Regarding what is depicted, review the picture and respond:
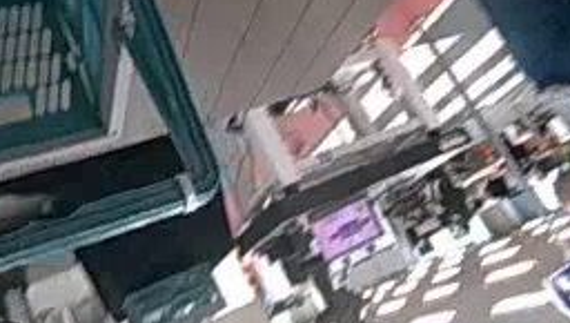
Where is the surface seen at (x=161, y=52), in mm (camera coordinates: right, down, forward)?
(-61, -53, 232)

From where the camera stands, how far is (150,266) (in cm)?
246.3

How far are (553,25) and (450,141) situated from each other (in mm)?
1369

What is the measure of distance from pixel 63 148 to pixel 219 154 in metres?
2.153

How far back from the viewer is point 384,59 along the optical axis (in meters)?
2.488

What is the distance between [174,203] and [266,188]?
1.915m

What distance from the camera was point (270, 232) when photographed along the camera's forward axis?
2061 mm

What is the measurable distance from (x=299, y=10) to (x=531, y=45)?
31.86 inches

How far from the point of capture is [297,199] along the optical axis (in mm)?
2072

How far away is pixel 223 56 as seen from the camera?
2.181 feet

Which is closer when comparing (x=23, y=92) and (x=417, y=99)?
(x=23, y=92)

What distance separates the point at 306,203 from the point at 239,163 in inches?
21.04

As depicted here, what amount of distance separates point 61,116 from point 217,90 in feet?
1.297

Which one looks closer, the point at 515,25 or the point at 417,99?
the point at 515,25

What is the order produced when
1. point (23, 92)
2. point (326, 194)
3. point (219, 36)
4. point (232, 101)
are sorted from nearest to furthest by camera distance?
point (23, 92), point (219, 36), point (232, 101), point (326, 194)

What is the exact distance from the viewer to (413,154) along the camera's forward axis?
2.427 meters

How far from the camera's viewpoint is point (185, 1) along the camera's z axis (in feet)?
1.725

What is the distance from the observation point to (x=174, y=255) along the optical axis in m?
2.491

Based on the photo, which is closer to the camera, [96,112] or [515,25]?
[96,112]

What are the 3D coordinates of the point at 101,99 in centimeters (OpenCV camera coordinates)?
(-14.0, -4.7, 35.7)

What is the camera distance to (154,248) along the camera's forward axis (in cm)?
246.7

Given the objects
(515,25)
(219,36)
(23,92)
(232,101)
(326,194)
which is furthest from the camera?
(326,194)

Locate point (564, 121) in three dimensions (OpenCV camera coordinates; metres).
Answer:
(0.683, -0.099, 1.223)
